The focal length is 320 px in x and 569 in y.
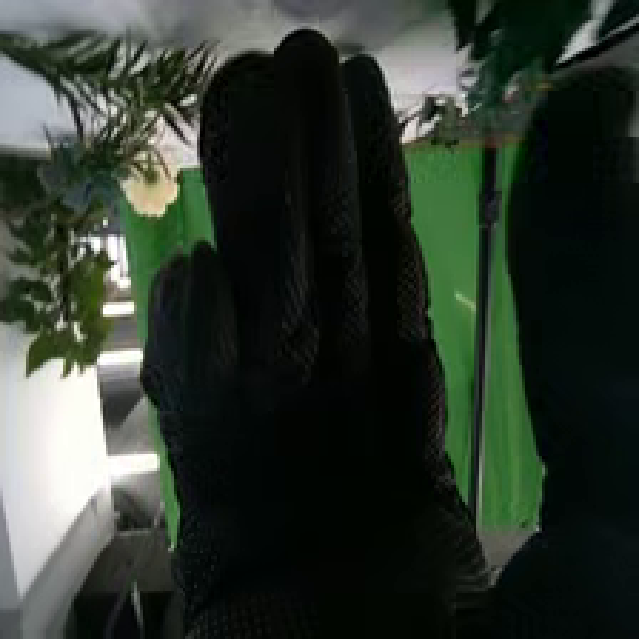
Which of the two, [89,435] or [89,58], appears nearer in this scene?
[89,58]

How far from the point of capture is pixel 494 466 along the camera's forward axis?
1479 mm

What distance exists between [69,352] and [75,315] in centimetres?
17.0

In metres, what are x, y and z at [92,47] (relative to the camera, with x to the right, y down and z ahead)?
(-0.063, -0.042, 0.088)

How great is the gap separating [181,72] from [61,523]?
354.5cm

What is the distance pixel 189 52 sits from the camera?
3.85 inches

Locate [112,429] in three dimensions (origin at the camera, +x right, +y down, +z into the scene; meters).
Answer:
(-2.325, 0.699, 3.543)

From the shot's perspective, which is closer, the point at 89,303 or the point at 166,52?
the point at 166,52

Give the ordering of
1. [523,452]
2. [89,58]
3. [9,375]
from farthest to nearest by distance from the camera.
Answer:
1. [9,375]
2. [523,452]
3. [89,58]

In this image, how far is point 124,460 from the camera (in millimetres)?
3471

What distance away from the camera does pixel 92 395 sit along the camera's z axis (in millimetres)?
3157

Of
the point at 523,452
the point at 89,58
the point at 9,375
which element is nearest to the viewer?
the point at 89,58

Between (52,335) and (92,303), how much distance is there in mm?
288

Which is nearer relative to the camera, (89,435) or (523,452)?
(523,452)

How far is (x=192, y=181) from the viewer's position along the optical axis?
1.375 metres

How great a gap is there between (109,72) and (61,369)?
3.428 meters

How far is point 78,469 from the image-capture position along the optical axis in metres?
2.928

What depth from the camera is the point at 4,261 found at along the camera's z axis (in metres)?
2.210

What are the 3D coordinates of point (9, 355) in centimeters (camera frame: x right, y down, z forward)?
(-223.8, 15.3, 229.0)

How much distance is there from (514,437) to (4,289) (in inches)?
125.84

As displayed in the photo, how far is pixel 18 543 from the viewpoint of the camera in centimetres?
232.2

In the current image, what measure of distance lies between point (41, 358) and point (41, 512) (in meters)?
0.704

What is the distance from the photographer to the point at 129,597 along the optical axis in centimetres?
291.9
